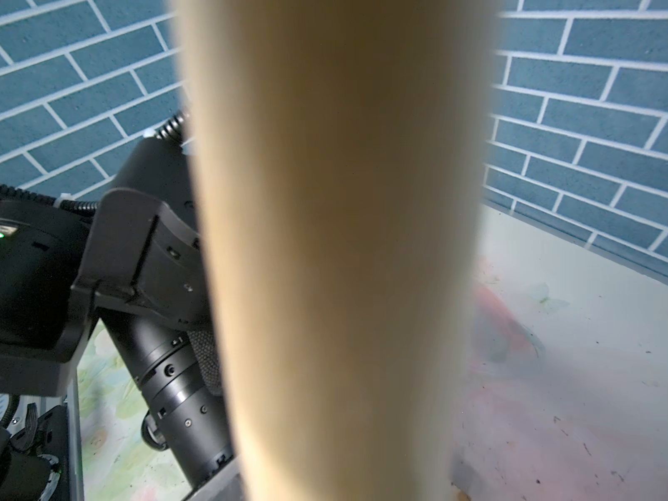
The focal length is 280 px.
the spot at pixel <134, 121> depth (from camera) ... 49.8cm.
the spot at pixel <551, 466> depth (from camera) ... 26.8cm.
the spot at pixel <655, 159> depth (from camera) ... 33.9cm.
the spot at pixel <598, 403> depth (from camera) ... 29.3cm.
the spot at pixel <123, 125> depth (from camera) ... 49.1cm.
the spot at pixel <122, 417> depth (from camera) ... 39.2cm.
